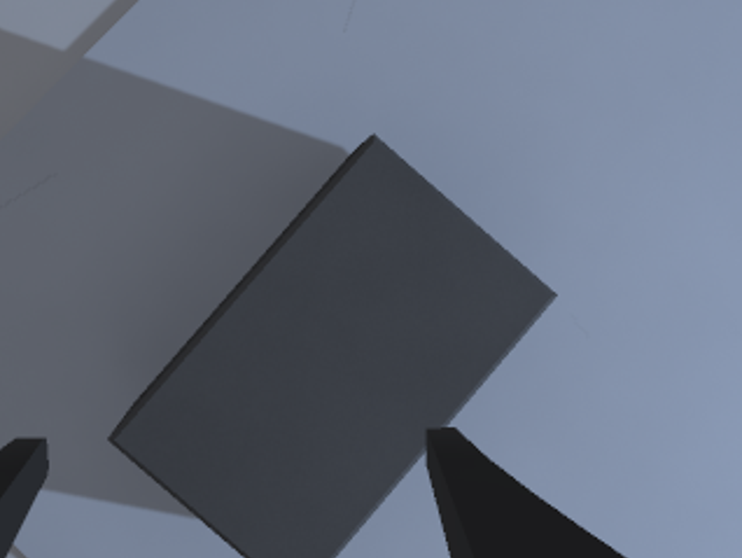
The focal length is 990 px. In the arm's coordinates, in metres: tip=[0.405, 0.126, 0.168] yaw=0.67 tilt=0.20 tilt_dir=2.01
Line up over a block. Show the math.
Block: at (332, 367)
Where the gripper would land: (244, 376)
Error right in the image ≈ 0.019 m
Error up in the image ≈ 0.001 m
Image right, in the arm's axes = (cos(yaw), sin(yaw)) = (cos(0.67), sin(0.67)) = (0.784, 0.621)
Image up, in the arm's axes = (-sin(yaw), cos(yaw)) = (-0.621, 0.784)
Move = error right * image right + error up * image up = 0.019 * (0.784, 0.621) + 0.001 * (-0.621, 0.784) = (0.014, 0.013) m
New position = tip + move = (0.405, 0.126) + (0.014, 0.013) = (0.419, 0.139) m
Length of the move = sqrt(0.014^2 + 0.013^2) = 0.019 m
Lined up to begin with (within 0.02 m)? 0.019 < 0.02, so yes
